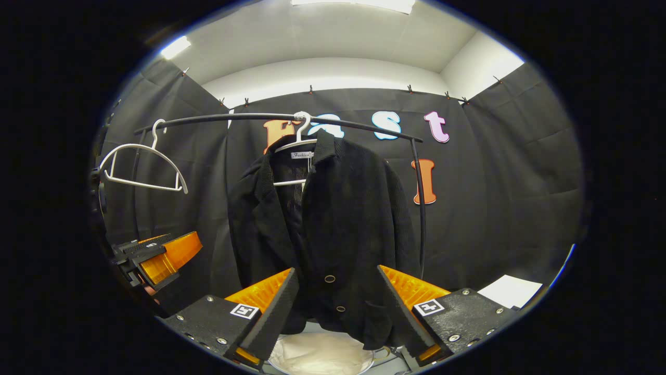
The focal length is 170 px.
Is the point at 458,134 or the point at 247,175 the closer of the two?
the point at 247,175

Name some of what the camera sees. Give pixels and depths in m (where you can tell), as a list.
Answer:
- white plastic hanger (293, 148)
- curved black metal clothes rail (234, 116): 0.304 m

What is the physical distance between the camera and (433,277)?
2.629 feet

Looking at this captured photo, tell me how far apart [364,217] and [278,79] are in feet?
5.576

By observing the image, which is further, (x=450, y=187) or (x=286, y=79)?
(x=286, y=79)

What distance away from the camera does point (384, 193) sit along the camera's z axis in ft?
0.930

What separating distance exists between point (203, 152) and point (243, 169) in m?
0.321

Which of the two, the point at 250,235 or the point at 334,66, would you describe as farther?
the point at 334,66

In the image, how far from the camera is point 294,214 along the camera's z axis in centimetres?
37.3

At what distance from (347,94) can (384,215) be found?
1.201 meters

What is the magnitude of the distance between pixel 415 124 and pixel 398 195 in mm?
986

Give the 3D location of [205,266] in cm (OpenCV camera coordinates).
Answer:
(-78.3, 52.2, 68.0)

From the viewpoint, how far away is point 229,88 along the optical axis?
1.133 m

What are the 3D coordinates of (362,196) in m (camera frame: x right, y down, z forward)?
(0.052, 0.011, 0.301)

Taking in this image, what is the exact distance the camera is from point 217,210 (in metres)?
0.848

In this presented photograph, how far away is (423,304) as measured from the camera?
62 mm

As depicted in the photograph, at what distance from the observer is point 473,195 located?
0.842 meters

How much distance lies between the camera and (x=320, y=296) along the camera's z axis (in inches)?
13.39
